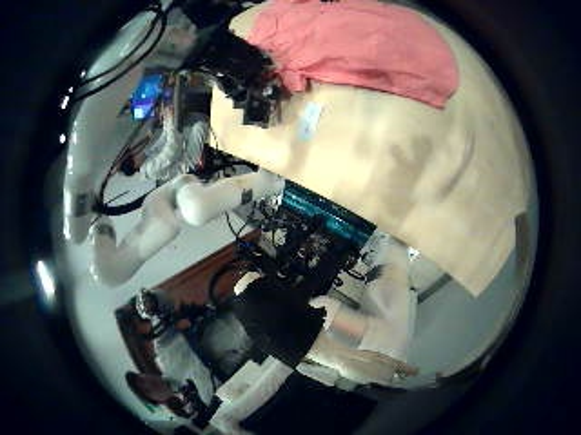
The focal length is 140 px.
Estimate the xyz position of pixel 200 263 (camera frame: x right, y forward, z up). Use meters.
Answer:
(-1.041, 1.450, -0.614)

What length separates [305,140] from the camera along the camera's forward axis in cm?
32.3

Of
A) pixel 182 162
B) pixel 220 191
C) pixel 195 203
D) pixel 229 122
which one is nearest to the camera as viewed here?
pixel 195 203

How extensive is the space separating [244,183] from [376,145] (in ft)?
1.16

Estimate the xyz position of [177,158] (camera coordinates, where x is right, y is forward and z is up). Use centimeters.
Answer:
(-111.3, 110.5, 56.5)

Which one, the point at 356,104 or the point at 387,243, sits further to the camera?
the point at 387,243

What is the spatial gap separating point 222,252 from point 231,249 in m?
0.13

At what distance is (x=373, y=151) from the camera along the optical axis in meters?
0.24

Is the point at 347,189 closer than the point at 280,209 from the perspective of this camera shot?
Yes

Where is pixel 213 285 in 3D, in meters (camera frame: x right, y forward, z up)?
(-0.351, 0.569, -0.350)

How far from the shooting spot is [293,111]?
307mm

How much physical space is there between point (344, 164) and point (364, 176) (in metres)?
0.05

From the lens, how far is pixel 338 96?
0.747ft

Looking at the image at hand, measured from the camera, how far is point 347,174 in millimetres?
293

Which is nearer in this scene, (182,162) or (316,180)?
(316,180)

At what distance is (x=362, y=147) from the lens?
24.8 cm

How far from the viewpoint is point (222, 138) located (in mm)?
548

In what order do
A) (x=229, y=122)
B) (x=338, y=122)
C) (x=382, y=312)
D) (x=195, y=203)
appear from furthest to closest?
(x=229, y=122)
(x=195, y=203)
(x=338, y=122)
(x=382, y=312)

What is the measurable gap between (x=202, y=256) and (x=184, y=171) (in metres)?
1.04

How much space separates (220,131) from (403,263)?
0.79 metres

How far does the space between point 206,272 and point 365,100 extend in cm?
191.5

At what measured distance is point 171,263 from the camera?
1281mm

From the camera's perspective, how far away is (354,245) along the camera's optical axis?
0.39 m
